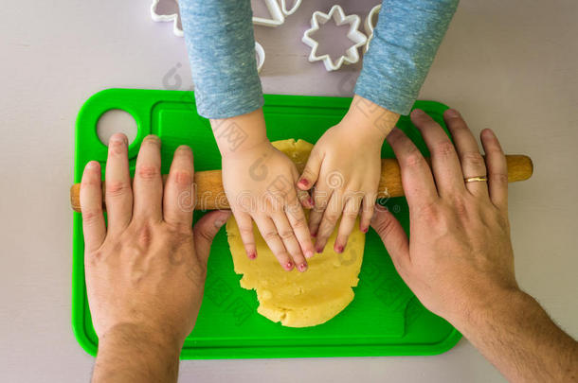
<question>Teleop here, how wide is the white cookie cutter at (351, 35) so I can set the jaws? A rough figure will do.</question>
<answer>The width of the white cookie cutter at (351, 35) is 6 centimetres.</answer>
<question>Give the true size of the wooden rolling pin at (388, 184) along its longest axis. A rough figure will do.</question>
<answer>The longest side of the wooden rolling pin at (388, 184) is approximately 41 centimetres.</answer>
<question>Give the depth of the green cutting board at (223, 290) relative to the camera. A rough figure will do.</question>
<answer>The picture puts the green cutting board at (223, 290) at a depth of 53 centimetres.</answer>
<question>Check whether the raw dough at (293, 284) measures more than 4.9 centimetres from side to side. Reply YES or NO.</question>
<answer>YES.</answer>
